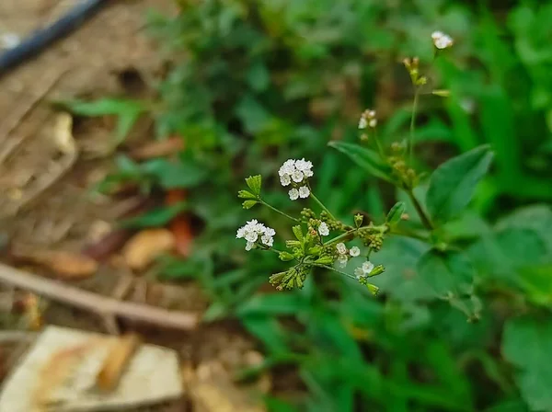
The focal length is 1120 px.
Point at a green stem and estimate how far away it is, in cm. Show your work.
Position in the image: (413, 123)
Edge pixels: (409, 164), (416, 85)
Size in pixels = √((416 − 409)² + (164 − 85)²) = 79 px
Actual size ≈ 2.7 cm
Depth = focal length × actual size ÷ size in pixels = 1120 × 2.7 ÷ 79 = 38.3 cm
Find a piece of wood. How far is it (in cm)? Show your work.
Position in the image: (117, 361)
Edge pixels: (101, 389), (133, 334)
Size in pixels = √((133 − 101)² + (389 − 334)²) = 64 px
Actual size ≈ 3.0 cm
Depth = focal length × actual size ÷ size in pixels = 1120 × 3.0 ÷ 64 = 52.5 cm
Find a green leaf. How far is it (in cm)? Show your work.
Position in the image: (110, 108)
Edge pixels: (63, 103), (139, 117)
Size in pixels = √((139 − 63)² + (117 − 103)²) = 77 px
Actual size ≈ 4.2 cm
Depth = focal length × actual size ÷ size in pixels = 1120 × 4.2 ÷ 77 = 61.1 cm
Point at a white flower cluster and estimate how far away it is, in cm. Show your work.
Position in the image: (296, 177)
Edge pixels: (293, 159), (298, 198)
Size in pixels = √((298 − 293)² + (198 − 159)²) = 39 px
Actual size ≈ 1.2 cm
Depth = focal length × actual size ÷ size in pixels = 1120 × 1.2 ÷ 39 = 34.5 cm
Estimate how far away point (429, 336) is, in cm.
50.5
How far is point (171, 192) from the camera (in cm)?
58.6
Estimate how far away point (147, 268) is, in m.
0.568
